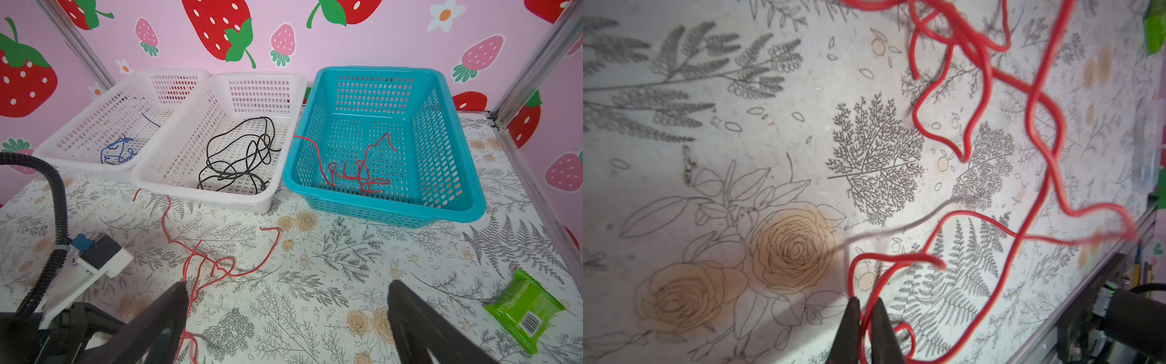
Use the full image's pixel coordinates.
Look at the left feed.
fingertip line-up move for the green packet located at [524, 309]	29.9 centimeters to the right and 16.7 centimeters down
fingertips to the green packet located at [524, 309] along approach axis	10.2 centimeters
